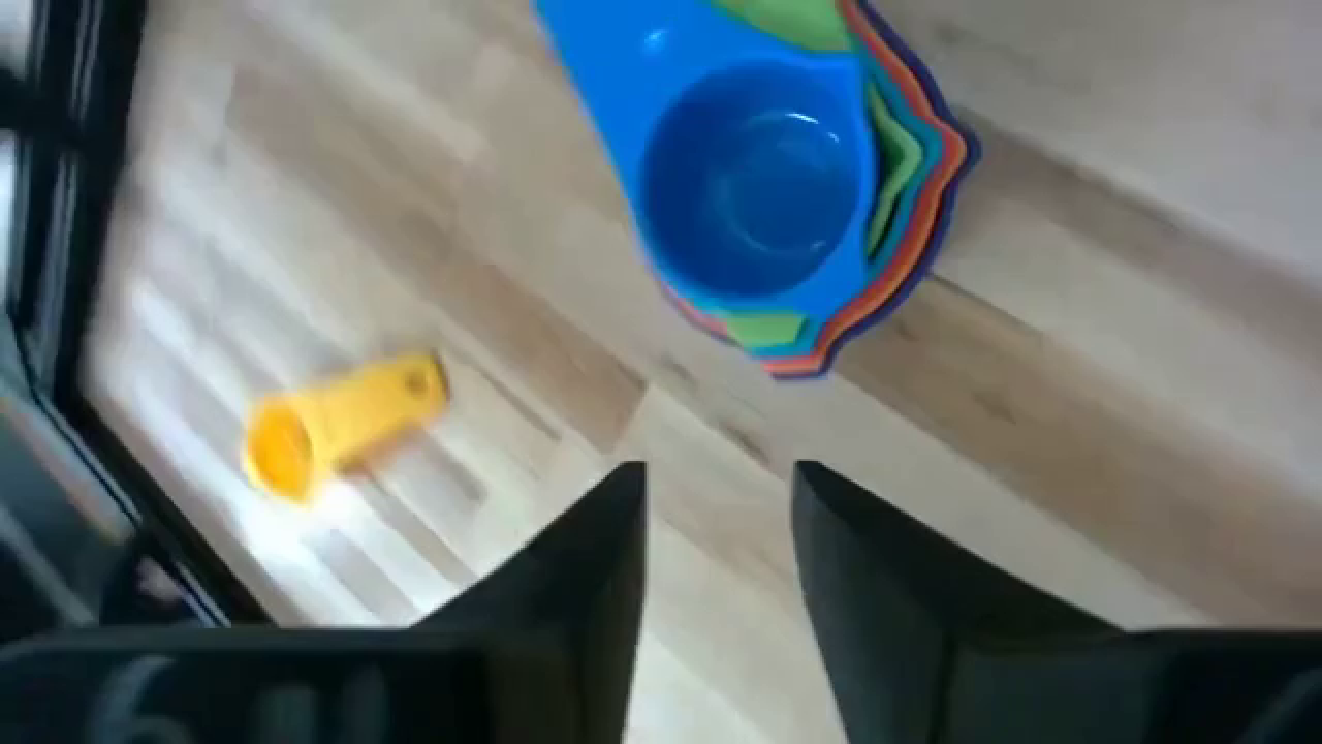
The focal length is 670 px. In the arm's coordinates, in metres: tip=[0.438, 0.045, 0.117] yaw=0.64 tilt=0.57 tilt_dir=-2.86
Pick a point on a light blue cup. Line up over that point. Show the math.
Light blue cup: pixel (754, 176)
Spot straight below the gripper: (897, 383)
Gap right in the image ≈ -0.023 m
Gap up in the image ≈ 0.060 m
Image right, in the arm's axes = (cos(yaw), sin(yaw)) = (cos(0.64), sin(0.64)) = (0.802, 0.597)
Image up, in the arm's axes = (-sin(yaw), cos(yaw)) = (-0.597, 0.802)
Move = gap right × image right + gap up × image up = -0.023 × (0.802, 0.597) + 0.060 × (-0.597, 0.802) = (-0.054, 0.034) m
Target = tip + move = (0.438, 0.045) + (-0.054, 0.034) = (0.384, 0.079) m
Distance to move = √((-0.054)² + 0.034²) = 0.064 m
Already lined up (within 0.02 m)? 0.064 ≥ 0.02, so no
